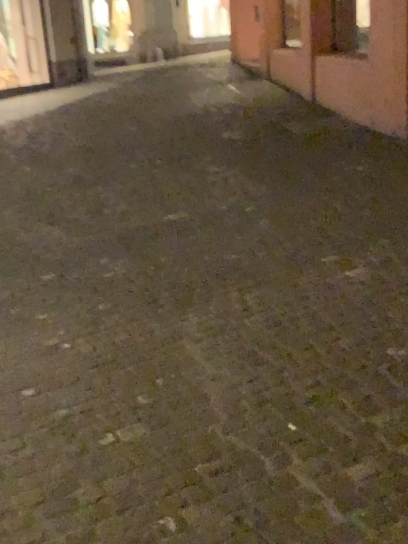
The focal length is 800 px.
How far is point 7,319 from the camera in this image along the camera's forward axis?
4.39 metres

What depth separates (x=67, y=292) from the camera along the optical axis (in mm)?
4685

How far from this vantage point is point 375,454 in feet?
8.37

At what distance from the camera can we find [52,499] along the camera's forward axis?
255 cm

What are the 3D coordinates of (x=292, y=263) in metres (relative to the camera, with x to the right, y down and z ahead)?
(0.51, -0.05, 4.60)

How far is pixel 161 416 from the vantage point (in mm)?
3019

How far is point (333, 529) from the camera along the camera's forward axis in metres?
2.21

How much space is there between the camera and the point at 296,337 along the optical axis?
11.7ft

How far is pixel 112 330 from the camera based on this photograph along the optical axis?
399cm

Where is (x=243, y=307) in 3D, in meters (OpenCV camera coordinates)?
(0.20, 0.18, 4.02)

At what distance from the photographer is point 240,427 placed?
2849 mm
